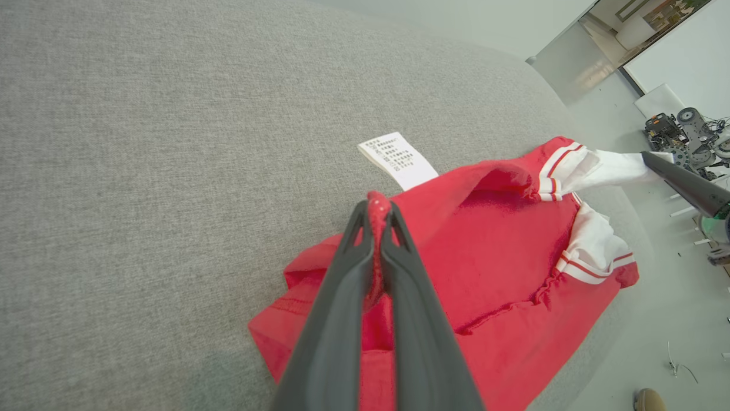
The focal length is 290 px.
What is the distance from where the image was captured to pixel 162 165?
0.16 metres

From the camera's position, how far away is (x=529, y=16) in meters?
0.84

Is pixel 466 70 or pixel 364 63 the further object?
pixel 466 70

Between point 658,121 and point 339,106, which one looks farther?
point 658,121

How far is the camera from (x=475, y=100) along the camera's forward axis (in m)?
0.36

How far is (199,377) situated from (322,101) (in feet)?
0.65

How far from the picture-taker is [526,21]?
85.7 centimetres

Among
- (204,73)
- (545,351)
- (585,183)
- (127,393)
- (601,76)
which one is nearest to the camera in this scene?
(127,393)

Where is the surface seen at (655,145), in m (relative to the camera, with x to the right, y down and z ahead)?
(2.383, -0.487, 2.204)

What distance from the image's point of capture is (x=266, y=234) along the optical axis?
16.9 cm

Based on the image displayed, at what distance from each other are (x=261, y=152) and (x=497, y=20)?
93.6cm

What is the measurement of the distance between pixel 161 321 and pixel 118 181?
0.08 metres

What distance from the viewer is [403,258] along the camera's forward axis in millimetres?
78

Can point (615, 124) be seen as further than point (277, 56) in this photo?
Yes

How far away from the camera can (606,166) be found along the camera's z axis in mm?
265

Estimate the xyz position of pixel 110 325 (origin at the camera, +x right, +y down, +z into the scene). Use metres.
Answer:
(-0.113, 0.054, 0.124)

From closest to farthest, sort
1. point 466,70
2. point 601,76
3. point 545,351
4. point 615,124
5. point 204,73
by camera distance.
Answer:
1. point 204,73
2. point 545,351
3. point 466,70
4. point 615,124
5. point 601,76

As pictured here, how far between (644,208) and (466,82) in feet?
5.95

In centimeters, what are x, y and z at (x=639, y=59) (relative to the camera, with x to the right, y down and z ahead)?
(301.5, -159.4, 289.2)

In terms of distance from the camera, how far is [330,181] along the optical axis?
0.667 ft

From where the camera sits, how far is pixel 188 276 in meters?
0.14

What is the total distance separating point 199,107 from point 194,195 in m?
0.07

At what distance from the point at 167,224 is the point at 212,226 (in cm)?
2.2
